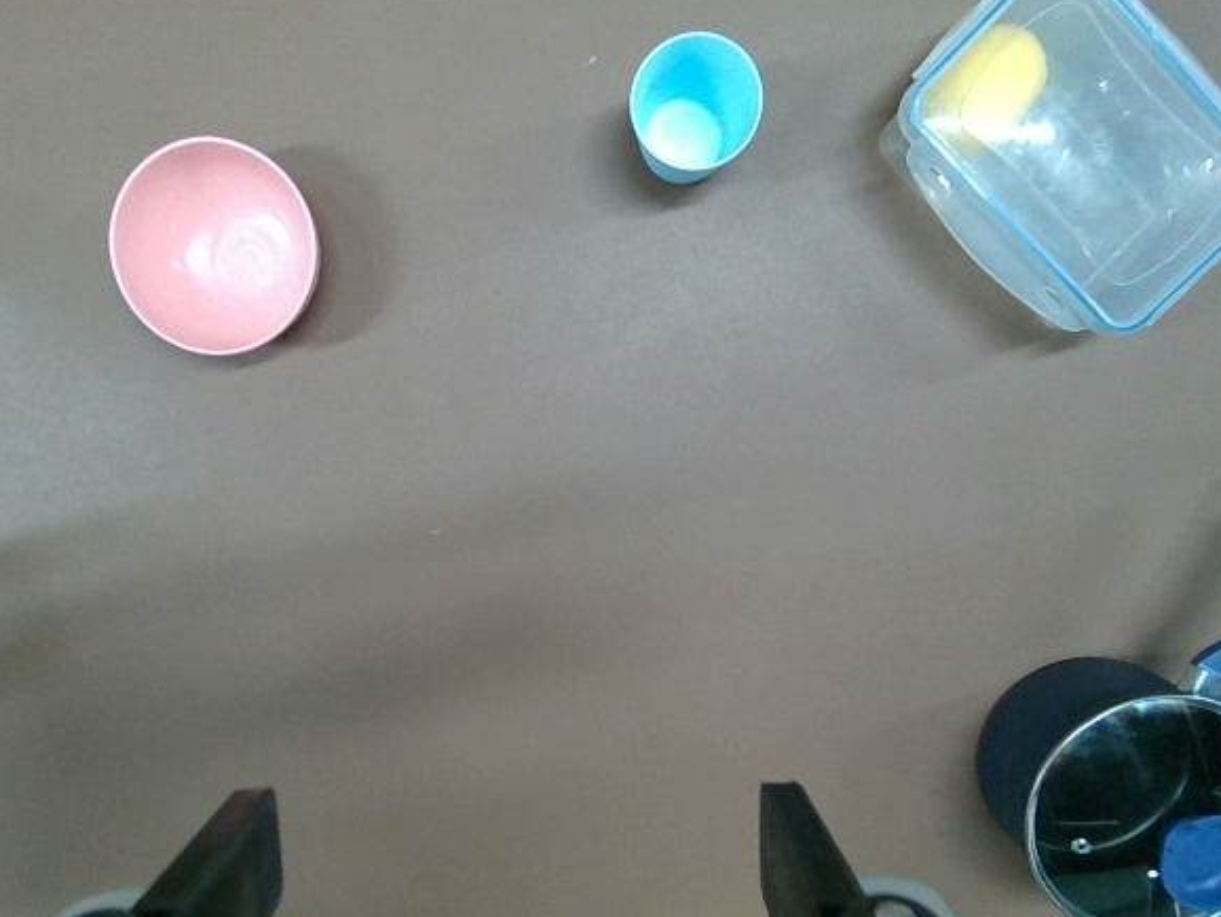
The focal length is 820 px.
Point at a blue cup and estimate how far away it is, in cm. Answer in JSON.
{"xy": [696, 98], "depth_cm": 53.5}
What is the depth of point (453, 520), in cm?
59.5
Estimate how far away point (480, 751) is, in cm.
62.1
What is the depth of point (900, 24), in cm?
53.3
